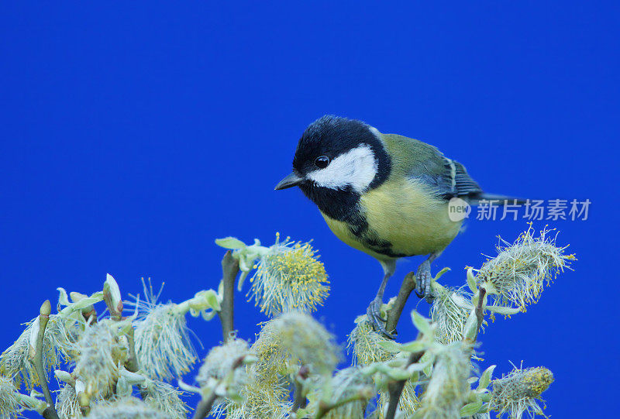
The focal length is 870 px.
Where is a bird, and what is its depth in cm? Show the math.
Position in the image: (382, 194)
Endpoints: (303, 134), (447, 243)
Span in pixels = √((447 − 303)² + (243 − 134)²) = 181 px
Physical span ≈ 6.0 cm
Distance = focal length × physical span / span in pixels = 870 × 6.0 / 181 = 28.8 cm
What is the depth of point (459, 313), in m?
0.219
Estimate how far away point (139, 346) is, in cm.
19.7
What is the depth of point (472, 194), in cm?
32.7
